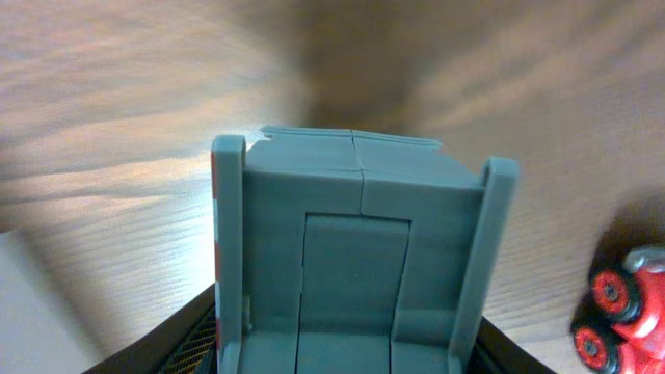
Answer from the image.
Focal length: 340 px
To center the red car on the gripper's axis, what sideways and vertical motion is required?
Right: 16.6 cm, then down: 8.5 cm.
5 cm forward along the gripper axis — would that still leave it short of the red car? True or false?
True.
